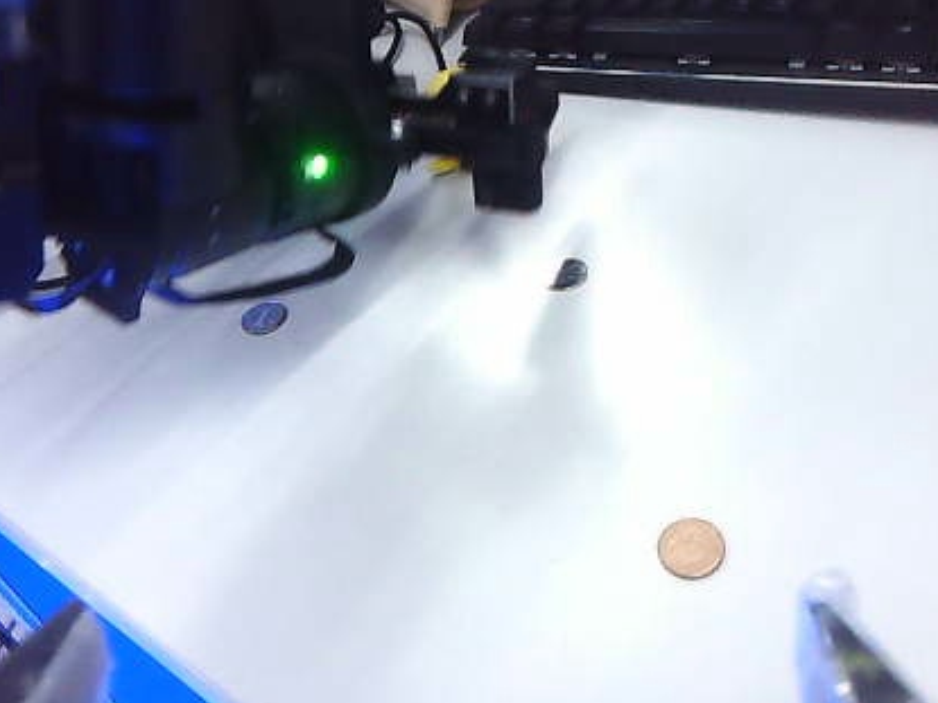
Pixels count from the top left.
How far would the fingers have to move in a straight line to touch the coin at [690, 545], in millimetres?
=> 234
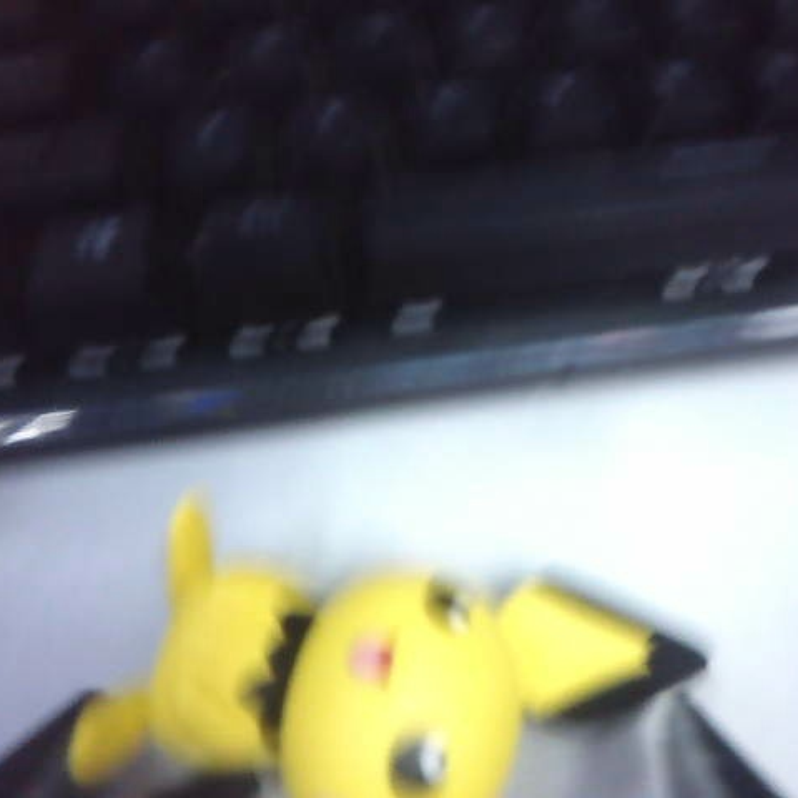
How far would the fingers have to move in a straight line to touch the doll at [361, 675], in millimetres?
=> 15
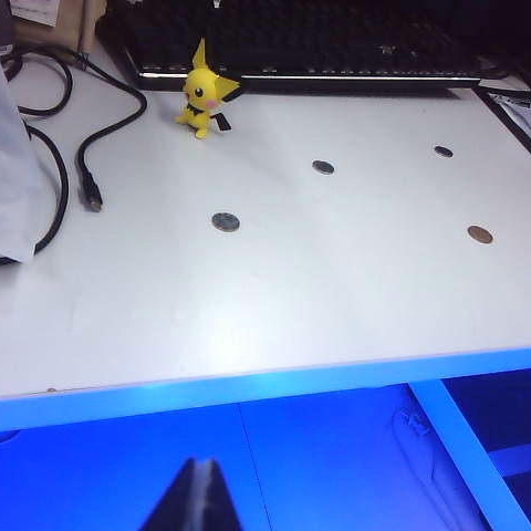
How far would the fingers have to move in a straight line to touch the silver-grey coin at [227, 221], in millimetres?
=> 249
